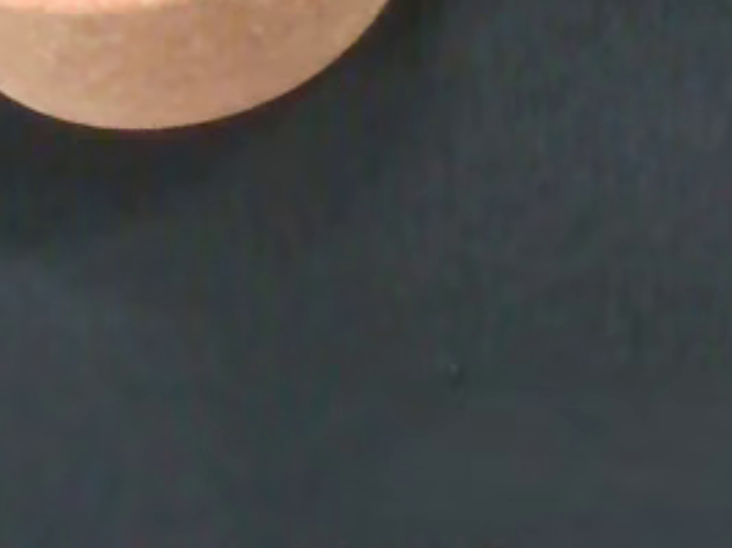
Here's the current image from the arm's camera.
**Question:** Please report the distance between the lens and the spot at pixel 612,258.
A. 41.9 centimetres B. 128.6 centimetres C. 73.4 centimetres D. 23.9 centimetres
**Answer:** D

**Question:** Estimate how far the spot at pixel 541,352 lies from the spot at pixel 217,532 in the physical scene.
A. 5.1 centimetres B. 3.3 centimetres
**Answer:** A

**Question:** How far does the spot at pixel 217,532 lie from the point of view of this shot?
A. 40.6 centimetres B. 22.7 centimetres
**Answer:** B

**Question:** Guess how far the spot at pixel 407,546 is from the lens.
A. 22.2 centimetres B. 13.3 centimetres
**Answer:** A

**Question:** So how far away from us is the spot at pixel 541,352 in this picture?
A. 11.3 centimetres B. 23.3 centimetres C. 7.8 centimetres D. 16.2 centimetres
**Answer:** B

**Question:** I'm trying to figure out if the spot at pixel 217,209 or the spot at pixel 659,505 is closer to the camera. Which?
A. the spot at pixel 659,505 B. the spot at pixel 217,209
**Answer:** A

